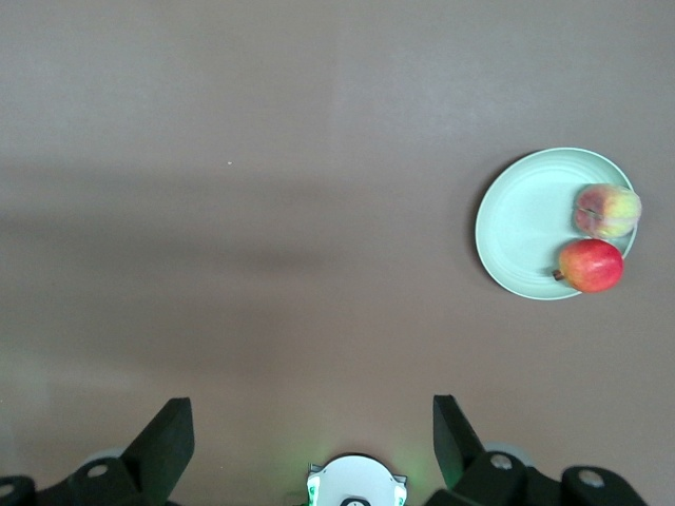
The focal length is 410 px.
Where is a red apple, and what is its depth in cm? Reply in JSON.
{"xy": [592, 263], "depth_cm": 55.3}
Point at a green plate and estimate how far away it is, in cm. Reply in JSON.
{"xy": [523, 221], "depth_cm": 60.6}
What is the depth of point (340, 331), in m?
0.69
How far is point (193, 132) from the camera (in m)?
0.62
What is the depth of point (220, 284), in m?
0.69
